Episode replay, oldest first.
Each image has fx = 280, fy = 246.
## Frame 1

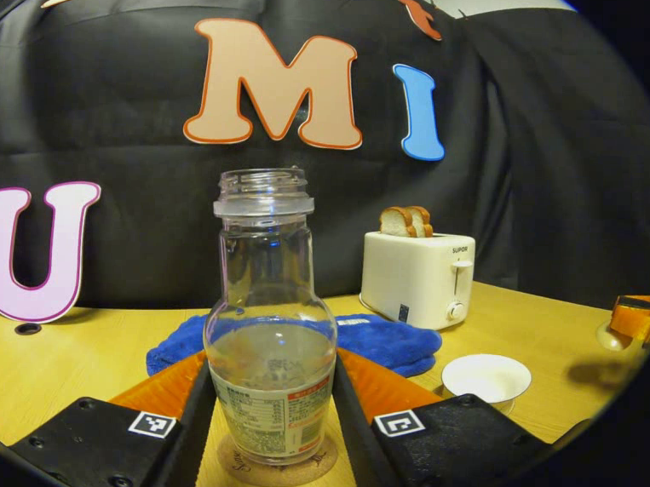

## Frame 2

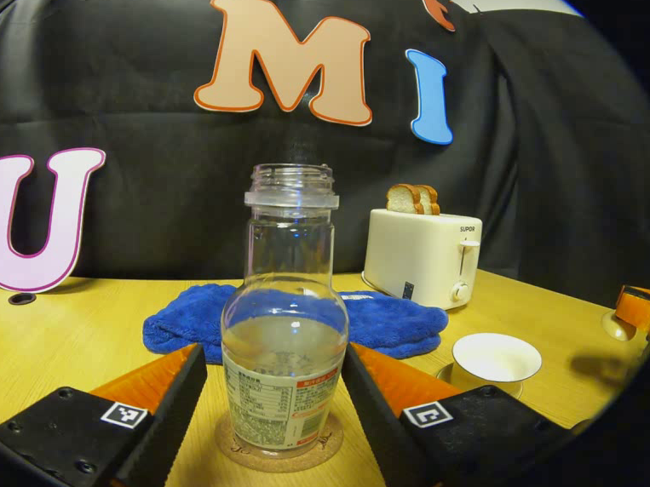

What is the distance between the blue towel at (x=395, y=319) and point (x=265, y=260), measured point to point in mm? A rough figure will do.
Roughly 252mm in a straight line.
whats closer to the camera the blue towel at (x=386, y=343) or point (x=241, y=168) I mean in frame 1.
The blue towel at (x=386, y=343), by the look of it.
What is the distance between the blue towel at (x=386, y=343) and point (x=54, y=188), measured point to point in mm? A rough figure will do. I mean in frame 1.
That's roughly 623mm.
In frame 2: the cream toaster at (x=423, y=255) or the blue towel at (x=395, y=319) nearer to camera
The blue towel is in front.
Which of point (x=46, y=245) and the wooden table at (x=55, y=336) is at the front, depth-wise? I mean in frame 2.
The wooden table at (x=55, y=336) is closer to the camera.
